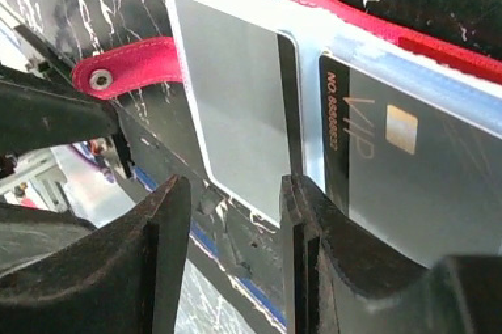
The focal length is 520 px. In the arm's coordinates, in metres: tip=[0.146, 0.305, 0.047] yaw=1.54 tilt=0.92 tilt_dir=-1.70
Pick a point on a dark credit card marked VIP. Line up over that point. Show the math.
Dark credit card marked VIP: pixel (418, 160)
Going straight down, the gripper lands at: (292, 148)
Offset right in the picture ≈ 0.040 m
Offset up in the picture ≈ 0.030 m, after correcting for the viewing angle (in raw pixels, the point is below the landing spot)
Picture right, in the arm's axes = (cos(yaw), sin(yaw)) = (cos(1.54), sin(1.54)) = (0.031, 1.000)
Picture up, in the arm's axes = (-sin(yaw), cos(yaw)) = (-1.000, 0.031)
Move = offset right * picture right + offset up * picture up = 0.040 * (0.031, 1.000) + 0.030 * (-1.000, 0.031) = (-0.029, 0.041) m
Target = tip + move = (0.146, 0.305) + (-0.029, 0.041) = (0.117, 0.346) m
Length of the move = sqrt((-0.029)^2 + 0.041^2) = 0.050 m
Already lined up (within 0.02 m)? 0.050 >= 0.02, so no
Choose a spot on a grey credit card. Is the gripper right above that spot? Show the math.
Grey credit card: pixel (235, 108)
Going straight down, the gripper lands at: (292, 148)
Offset right in the picture ≈ -0.027 m
Offset up in the picture ≈ -0.003 m
Picture right, in the arm's axes = (cos(yaw), sin(yaw)) = (cos(1.54), sin(1.54)) = (0.031, 1.000)
Picture up, in the arm's axes = (-sin(yaw), cos(yaw)) = (-1.000, 0.031)
Move = offset right * picture right + offset up * picture up = -0.027 * (0.031, 1.000) + (-0.003) * (-1.000, 0.031) = (0.002, -0.027) m
Target = tip + move = (0.146, 0.305) + (0.002, -0.027) = (0.148, 0.278) m
Length of the move = sqrt(0.002^2 + (-0.027)^2) = 0.027 m
Lined up (within 0.02 m)? 0.027 >= 0.02, so no
